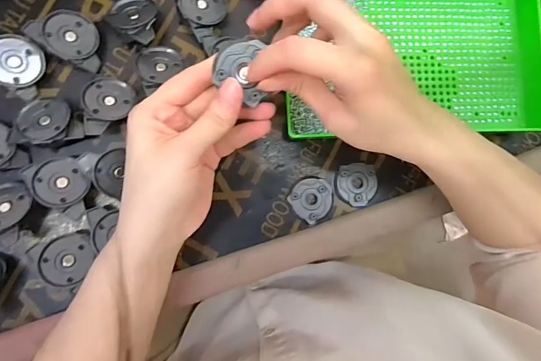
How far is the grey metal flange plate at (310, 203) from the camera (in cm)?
35.6
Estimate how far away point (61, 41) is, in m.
0.32
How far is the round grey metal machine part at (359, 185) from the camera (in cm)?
36.1
